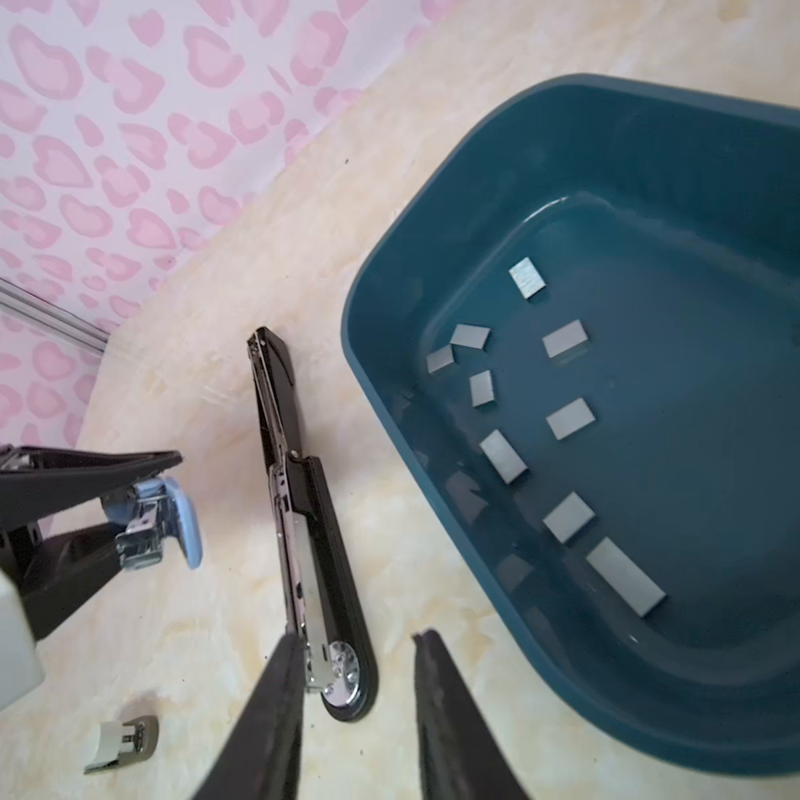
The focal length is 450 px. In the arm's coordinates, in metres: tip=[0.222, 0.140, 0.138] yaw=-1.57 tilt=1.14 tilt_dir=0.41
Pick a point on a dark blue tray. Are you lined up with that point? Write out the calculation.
Dark blue tray: pixel (766, 251)
Where the gripper would land if lowered straight down: (564, 661)
Offset right in the image ≈ 0.112 m
Offset up in the image ≈ 0.132 m
Image right, in the arm's axes = (cos(yaw), sin(yaw)) = (cos(-1.57), sin(-1.57)) = (0.001, -1.000)
Image up, in the arm's axes = (-sin(yaw), cos(yaw)) = (1.000, 0.001)
Move = offset right · image right + offset up · image up = 0.112 · (0.001, -1.000) + 0.132 · (1.000, 0.001) = (0.132, -0.112) m
New position = tip + move = (0.222, 0.140) + (0.132, -0.112) = (0.354, 0.028) m
Length of the move = √(0.132² + (-0.112)²) = 0.173 m
Lined up (within 0.02 m)? 0.173 ≥ 0.02, so no
